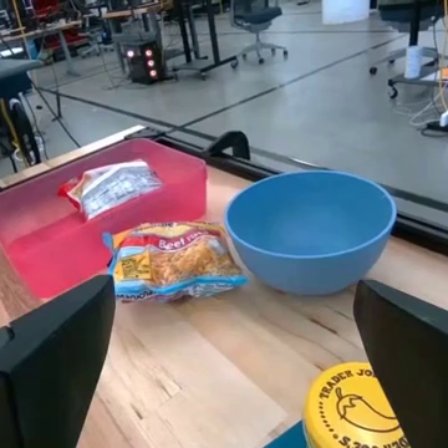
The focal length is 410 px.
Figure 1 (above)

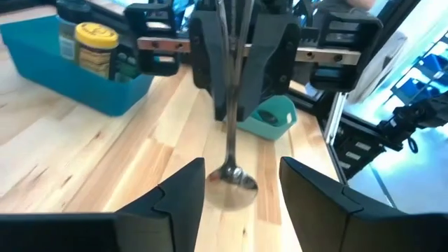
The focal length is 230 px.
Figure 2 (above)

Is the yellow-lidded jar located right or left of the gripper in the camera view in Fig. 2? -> Left.
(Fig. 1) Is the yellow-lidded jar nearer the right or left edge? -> Right.
